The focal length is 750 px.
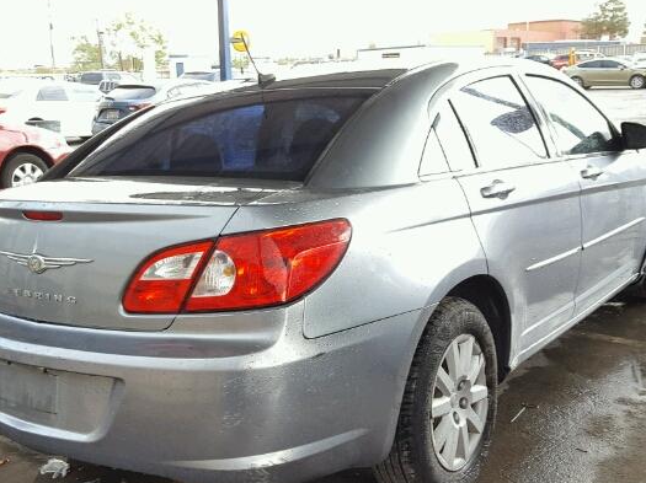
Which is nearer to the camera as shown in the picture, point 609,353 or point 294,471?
point 294,471

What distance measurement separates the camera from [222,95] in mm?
3227

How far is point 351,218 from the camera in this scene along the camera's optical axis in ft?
7.32

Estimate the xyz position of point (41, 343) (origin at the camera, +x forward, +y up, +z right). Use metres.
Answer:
(2.21, -0.31, -0.84)

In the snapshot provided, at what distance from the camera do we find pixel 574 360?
405 centimetres

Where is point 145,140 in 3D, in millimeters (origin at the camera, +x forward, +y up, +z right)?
(3113, 421, -740)

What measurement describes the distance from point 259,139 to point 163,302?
941 millimetres

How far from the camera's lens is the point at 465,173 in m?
2.77

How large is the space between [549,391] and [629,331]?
1127 mm

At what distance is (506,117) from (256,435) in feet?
6.18

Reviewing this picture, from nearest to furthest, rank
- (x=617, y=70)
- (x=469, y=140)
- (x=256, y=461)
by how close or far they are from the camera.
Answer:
(x=256, y=461), (x=469, y=140), (x=617, y=70)

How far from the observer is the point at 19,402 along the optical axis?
230 cm

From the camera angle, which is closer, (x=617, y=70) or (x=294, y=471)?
(x=294, y=471)

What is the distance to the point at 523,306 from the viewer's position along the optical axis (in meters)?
3.00

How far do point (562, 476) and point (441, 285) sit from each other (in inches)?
39.8

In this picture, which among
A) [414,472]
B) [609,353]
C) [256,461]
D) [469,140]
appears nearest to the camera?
[256,461]

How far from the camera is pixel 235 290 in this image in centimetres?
206

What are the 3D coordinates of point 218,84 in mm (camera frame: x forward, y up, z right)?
(3482, 733, -487)

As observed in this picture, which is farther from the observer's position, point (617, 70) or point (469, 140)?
point (617, 70)

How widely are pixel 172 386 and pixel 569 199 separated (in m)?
2.09

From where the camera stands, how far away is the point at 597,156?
378cm

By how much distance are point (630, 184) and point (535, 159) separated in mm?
1104

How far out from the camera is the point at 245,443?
6.64ft
